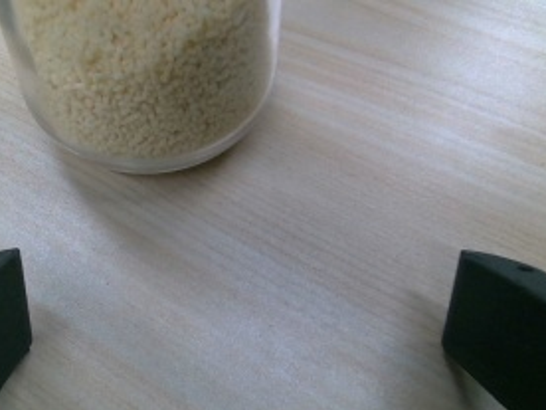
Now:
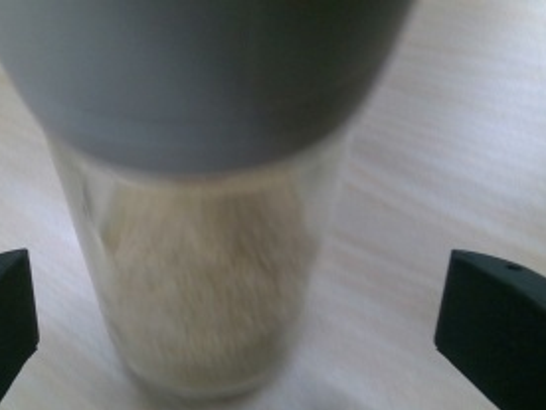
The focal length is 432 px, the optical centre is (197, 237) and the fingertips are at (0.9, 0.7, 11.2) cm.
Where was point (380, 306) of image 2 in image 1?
[360, 101]
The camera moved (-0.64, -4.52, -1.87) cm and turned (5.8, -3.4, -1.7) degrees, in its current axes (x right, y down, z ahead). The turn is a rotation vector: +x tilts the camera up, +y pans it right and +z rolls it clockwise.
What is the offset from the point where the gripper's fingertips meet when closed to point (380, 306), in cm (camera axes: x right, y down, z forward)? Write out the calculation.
Match in image 1: (360, 101)
Lens distortion: small
Without the rotation = (360, 101) rotated by (-5.8, 3.4, 1.7) degrees = (389, 150)
Parallax in y = 150 - 306 = -156 px
Pixels from centre = 150 - 237 = -87 px
Depth = (focal length * move down - pixels from centre * move ahead) / parallax = (432 * (-4.52) - (-87) * (-1.87)) / (-156) = (-1952.64 - 162.69) / (-156) = -2115.33 / (-156) = 13.6 cm
Right of the camera = (x - centre x) * depth / focal length = (380 - 197) * 13.6 / 432 = 5.8 cm
Down from the camera = (y - centre y) * depth / focal length = (306 - 237) * 13.6 / 432 = 2.2 cm
From the fingertips = (right, down, depth) - fingertips = (5.8, 2.2, 13.6) - (0.9, 0.7, 11.2) = (4.9, 1.5, 2.4) cm
Would closing now pinch that exact spot? no
